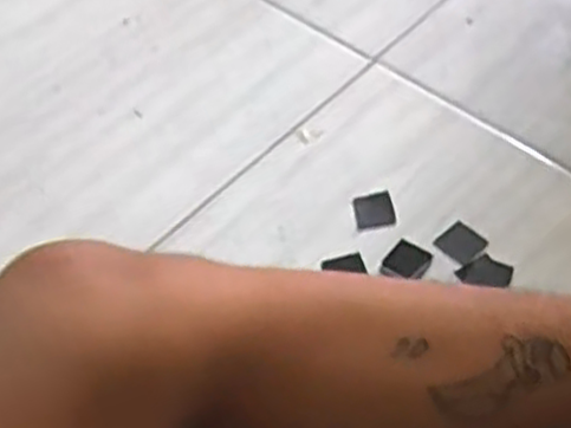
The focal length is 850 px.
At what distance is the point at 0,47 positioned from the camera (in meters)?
0.894

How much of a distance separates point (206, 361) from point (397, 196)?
1.025ft

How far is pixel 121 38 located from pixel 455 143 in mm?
355

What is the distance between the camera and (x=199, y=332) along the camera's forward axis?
1.439ft

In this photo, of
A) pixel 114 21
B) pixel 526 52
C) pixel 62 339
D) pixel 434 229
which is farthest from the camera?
pixel 114 21

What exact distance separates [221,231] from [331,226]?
0.092 metres

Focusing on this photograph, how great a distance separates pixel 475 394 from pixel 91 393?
212 mm

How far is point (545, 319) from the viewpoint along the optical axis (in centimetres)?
48.8

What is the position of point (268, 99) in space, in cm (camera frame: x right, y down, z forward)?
(-1.3, -10.2, 79.1)

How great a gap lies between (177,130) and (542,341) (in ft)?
1.366

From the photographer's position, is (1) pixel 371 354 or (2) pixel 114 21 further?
(2) pixel 114 21

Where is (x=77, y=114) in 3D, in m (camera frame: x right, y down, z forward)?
(-0.189, -0.090, 0.823)

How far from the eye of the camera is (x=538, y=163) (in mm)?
699

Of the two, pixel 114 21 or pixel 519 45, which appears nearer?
pixel 519 45

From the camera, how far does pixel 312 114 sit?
0.779 meters

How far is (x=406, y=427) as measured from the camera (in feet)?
1.556

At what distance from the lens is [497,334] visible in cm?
48.1

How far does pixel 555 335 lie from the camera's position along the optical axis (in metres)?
0.487

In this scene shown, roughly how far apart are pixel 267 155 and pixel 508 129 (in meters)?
0.216

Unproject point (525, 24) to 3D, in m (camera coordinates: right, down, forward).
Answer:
(0.232, -0.183, 0.820)

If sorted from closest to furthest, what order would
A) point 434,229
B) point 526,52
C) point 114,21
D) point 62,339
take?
point 62,339 < point 434,229 < point 526,52 < point 114,21

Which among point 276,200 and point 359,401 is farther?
point 276,200

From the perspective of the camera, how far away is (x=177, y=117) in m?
0.797
